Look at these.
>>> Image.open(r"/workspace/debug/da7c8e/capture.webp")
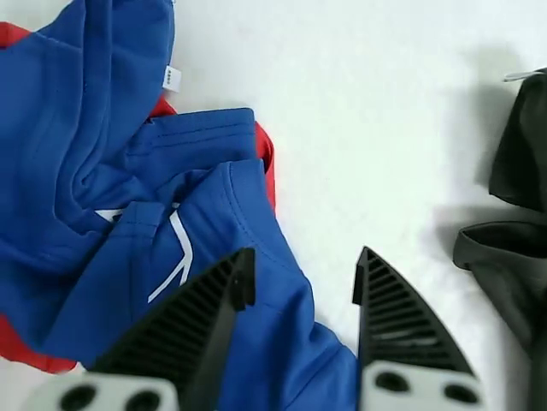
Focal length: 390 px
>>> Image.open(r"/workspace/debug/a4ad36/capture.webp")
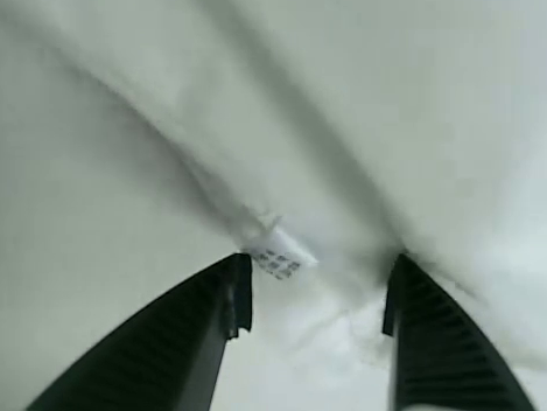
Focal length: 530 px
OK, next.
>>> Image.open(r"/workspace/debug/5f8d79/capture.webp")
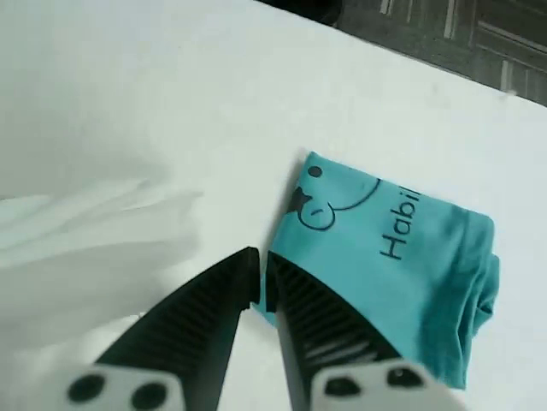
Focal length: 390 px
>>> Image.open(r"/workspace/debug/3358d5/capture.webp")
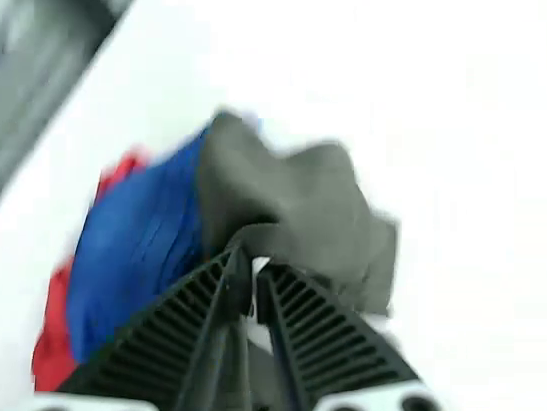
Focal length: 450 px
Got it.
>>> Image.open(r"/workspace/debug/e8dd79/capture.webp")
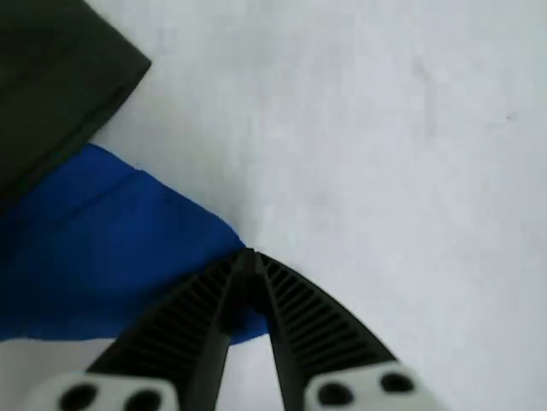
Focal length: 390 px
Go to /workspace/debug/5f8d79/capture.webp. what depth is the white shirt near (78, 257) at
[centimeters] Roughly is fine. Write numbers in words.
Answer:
twenty-seven centimetres
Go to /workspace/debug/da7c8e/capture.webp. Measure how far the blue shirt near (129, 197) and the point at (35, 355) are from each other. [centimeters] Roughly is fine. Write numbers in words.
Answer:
eleven centimetres
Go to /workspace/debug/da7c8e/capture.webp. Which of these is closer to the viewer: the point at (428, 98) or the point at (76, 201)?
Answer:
the point at (76, 201)
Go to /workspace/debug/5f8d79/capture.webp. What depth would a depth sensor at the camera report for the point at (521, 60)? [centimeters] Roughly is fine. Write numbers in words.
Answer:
one hundred fifteen centimetres
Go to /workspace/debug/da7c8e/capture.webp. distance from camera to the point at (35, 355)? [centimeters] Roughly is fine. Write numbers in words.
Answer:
twenty-one centimetres
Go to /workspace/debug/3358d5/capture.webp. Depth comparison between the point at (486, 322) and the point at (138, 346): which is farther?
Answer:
the point at (486, 322)
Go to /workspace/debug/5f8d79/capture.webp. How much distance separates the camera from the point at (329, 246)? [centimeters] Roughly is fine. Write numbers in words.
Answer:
twenty-eight centimetres
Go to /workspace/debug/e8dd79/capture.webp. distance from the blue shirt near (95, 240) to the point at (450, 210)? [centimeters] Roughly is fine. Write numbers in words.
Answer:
eleven centimetres
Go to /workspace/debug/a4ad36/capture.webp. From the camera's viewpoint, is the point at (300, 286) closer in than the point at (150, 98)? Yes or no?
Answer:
no
